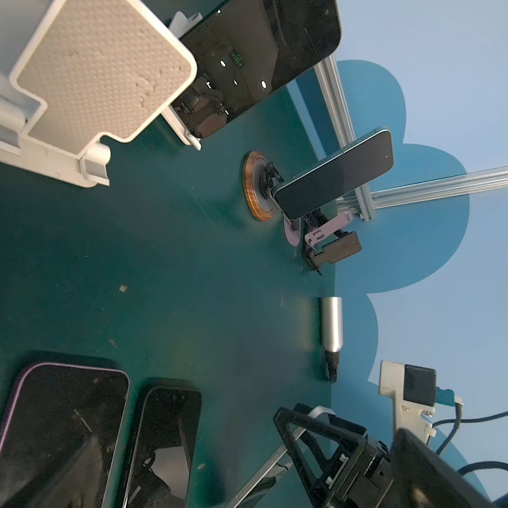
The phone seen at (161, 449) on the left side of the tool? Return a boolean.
True
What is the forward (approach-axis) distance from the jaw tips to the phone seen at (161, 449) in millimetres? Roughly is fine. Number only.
95
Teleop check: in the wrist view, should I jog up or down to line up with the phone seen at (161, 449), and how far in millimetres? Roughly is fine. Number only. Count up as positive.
-140
